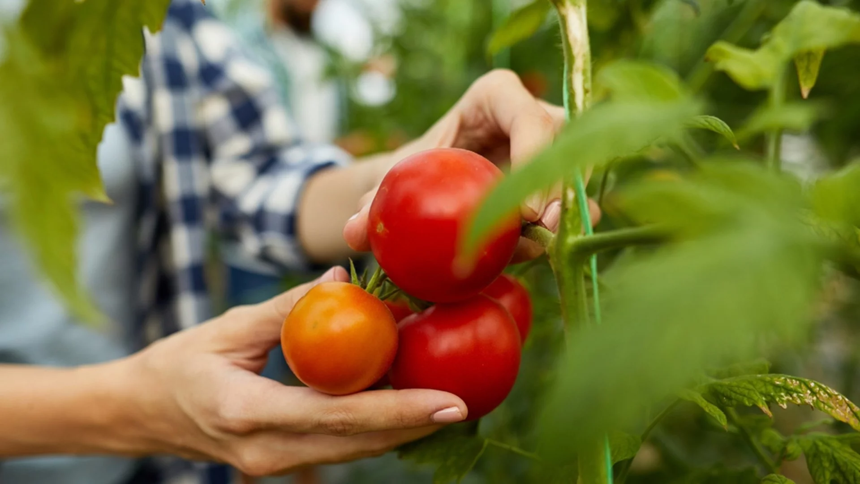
breadth of the orange unripe tomato at x=339, y=339 = 5.6 centimetres
breadth of the large red ripe tomato at x=438, y=224 = 7.2 centimetres
breadth of the lower red tomato at x=459, y=353 = 6.2 centimetres
